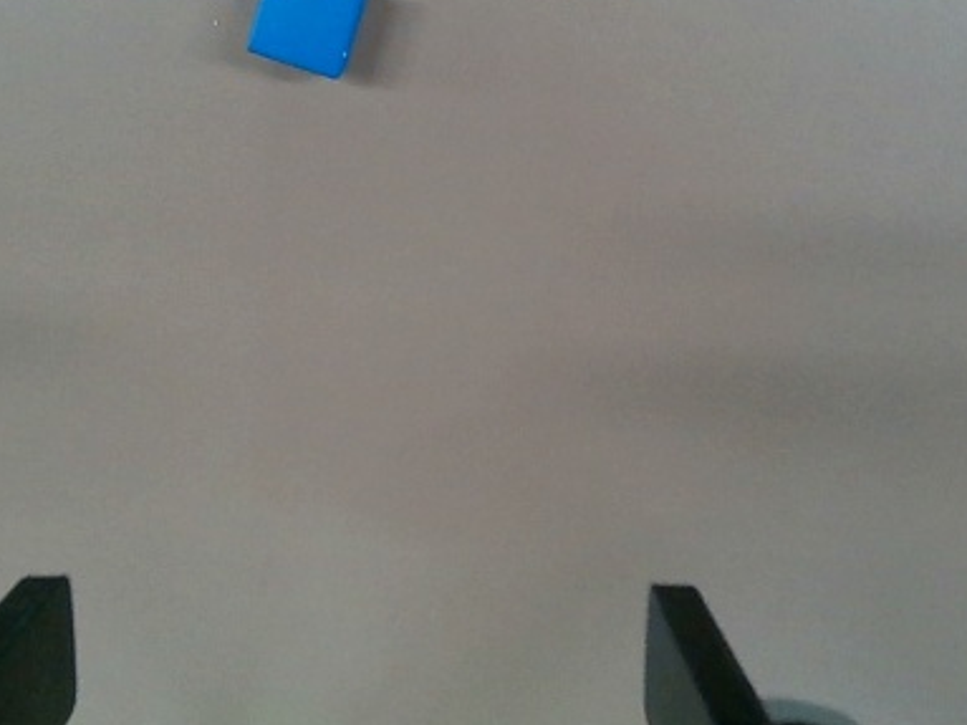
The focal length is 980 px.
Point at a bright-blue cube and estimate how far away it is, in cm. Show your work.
Location: (309, 18)
Endpoints: (262, 4), (354, 32)
Apparent span = sqrt((354 - 262)**2 + (32 - 4)**2) = 96 px
True span ~ 4.9 cm
Depth = focal length * true span / apparent span = 980 * 4.9 / 96 = 50.0 cm
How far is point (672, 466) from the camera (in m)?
0.615
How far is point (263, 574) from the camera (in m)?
0.639
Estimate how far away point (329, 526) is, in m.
0.628
